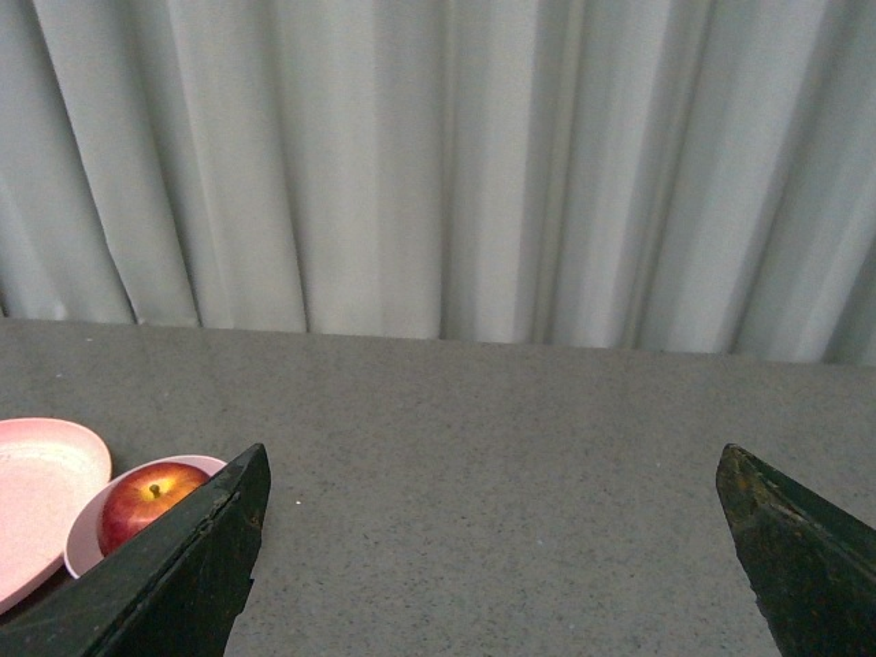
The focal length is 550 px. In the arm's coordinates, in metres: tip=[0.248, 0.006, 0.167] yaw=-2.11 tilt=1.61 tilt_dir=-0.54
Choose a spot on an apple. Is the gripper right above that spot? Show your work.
Apple: pixel (141, 496)
Spot straight below the gripper: below the image
Offset right in the image ≈ -0.220 m
Offset up in the image ≈ 0.202 m
Image right, in the arm's axes = (cos(yaw), sin(yaw)) = (cos(-2.11), sin(-2.11)) = (-0.513, -0.858)
Image up, in the arm's axes = (-sin(yaw), cos(yaw)) = (0.858, -0.513)
Move = offset right * image right + offset up * image up = -0.220 * (-0.513, -0.858) + 0.202 * (0.858, -0.513) = (0.286, 0.085) m
New position = tip + move = (0.248, 0.006) + (0.286, 0.085) = (0.534, 0.091) m
Length of the move = sqrt(0.286^2 + 0.085^2) = 0.298 m
Lined up (within 0.02 m)? 0.298 >= 0.02, so no
